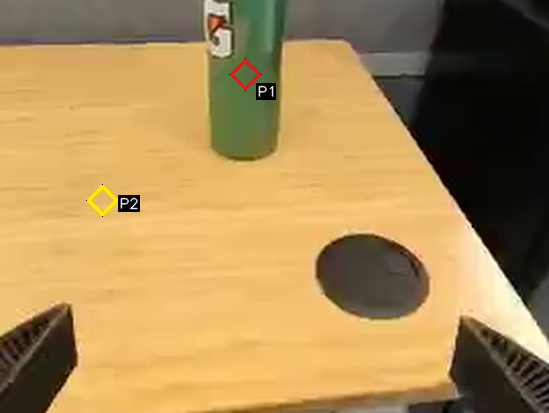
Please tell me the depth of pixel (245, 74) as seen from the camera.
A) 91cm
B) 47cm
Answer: B
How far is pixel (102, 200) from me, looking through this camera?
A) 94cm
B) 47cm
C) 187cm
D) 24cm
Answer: B
